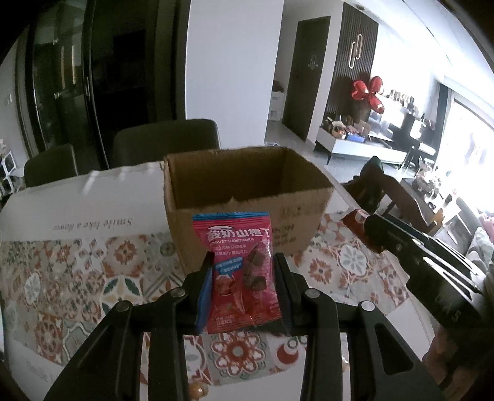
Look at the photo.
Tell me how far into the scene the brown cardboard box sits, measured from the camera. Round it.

I'd say 40cm.

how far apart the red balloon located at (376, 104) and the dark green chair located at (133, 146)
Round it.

Roughly 266cm in a straight line.

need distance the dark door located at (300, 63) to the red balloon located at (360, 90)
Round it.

About 122cm apart.

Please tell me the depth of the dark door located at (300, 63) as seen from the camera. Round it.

About 238cm.

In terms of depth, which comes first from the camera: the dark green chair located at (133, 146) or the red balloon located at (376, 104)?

I'd say the dark green chair.

